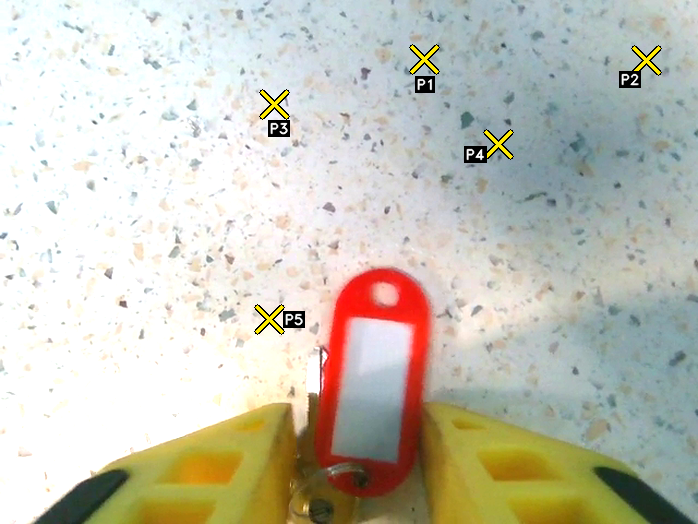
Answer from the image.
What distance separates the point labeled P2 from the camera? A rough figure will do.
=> About 104 mm.
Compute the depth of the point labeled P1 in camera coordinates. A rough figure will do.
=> About 106 mm.
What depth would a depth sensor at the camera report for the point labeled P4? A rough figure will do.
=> About 103 mm.
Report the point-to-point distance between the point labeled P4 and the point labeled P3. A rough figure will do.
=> About 56 mm.
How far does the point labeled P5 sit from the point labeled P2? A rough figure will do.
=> About 111 mm.
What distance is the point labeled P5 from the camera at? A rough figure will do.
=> About 99 mm.
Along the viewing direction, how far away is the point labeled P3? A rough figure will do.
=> About 106 mm.
